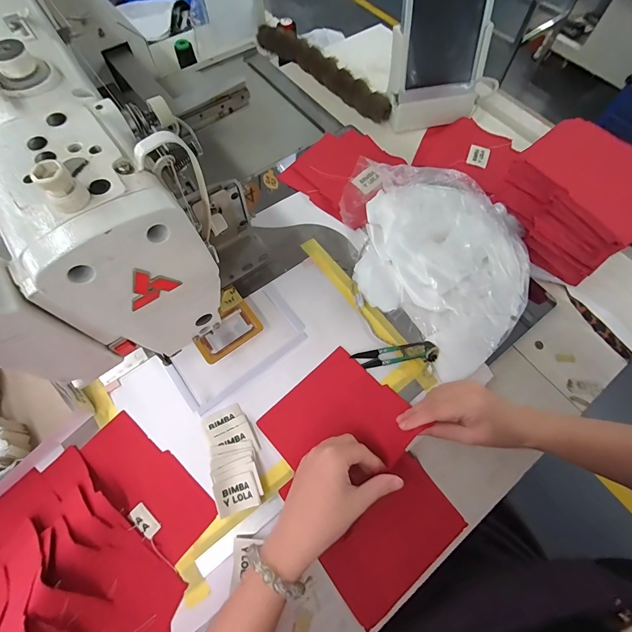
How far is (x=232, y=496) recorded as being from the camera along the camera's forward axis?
359 millimetres

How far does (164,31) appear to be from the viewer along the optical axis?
46.21 inches

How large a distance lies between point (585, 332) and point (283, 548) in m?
0.483

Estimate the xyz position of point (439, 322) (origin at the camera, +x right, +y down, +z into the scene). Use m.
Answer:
(0.163, 0.009, 0.439)

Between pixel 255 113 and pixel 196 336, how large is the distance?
1.567 ft

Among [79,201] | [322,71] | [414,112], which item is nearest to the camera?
[79,201]

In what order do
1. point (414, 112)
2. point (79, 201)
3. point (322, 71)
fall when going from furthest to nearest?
point (322, 71) > point (414, 112) > point (79, 201)

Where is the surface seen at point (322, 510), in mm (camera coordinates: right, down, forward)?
(5, 168, 287)

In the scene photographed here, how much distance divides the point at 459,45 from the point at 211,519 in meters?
0.763

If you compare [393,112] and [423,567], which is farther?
[393,112]

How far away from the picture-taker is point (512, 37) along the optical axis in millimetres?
1670

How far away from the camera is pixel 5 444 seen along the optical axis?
1.159ft

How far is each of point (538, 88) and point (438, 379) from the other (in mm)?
2605

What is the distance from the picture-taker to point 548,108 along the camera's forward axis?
2148 mm

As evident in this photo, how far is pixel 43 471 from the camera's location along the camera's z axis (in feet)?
1.223

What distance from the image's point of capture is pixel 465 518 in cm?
37.7

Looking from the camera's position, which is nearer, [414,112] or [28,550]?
[28,550]

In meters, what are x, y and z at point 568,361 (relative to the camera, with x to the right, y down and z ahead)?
(0.343, 0.062, 0.452)

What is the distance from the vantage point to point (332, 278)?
1.555ft

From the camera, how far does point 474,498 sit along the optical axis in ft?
1.270

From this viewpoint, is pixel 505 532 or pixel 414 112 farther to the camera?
pixel 414 112

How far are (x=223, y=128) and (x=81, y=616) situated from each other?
2.185 ft

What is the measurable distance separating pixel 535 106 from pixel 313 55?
228.8 cm
